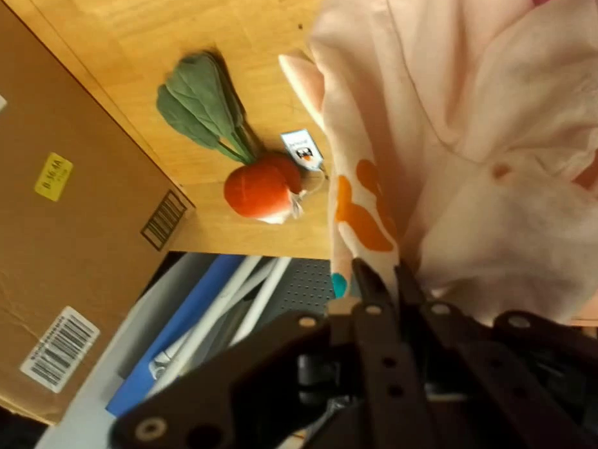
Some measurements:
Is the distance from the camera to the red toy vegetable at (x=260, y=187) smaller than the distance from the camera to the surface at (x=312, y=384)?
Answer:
no
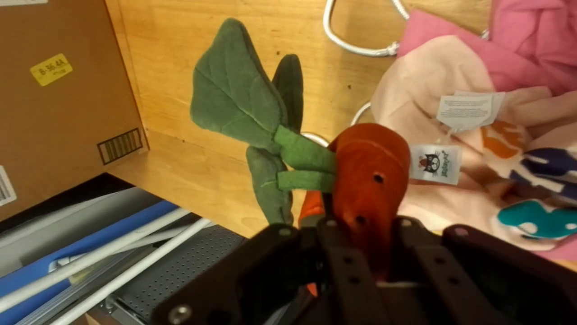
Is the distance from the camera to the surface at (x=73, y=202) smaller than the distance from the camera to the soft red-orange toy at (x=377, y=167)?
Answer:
no
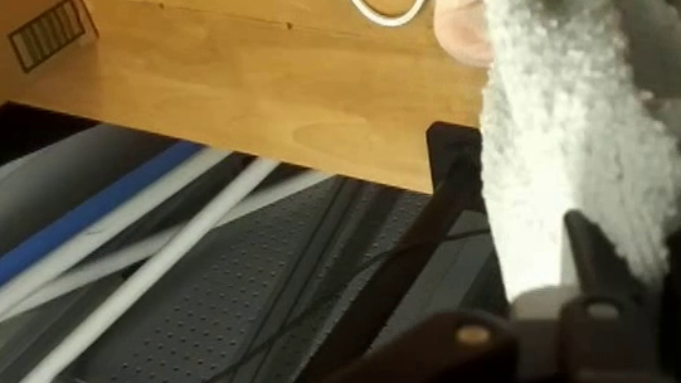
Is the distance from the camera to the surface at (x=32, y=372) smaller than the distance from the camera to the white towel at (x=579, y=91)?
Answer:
no
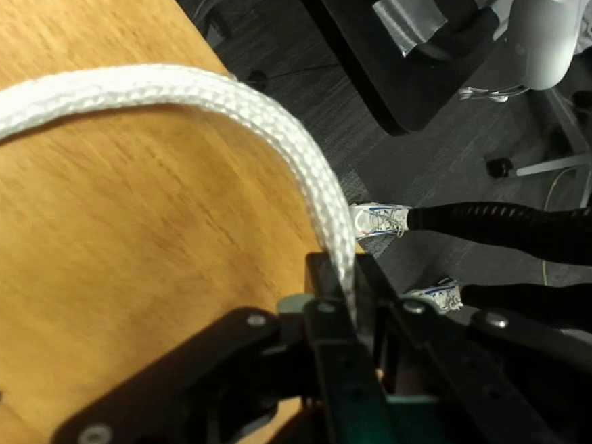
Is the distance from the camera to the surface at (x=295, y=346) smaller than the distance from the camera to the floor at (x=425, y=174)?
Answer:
yes
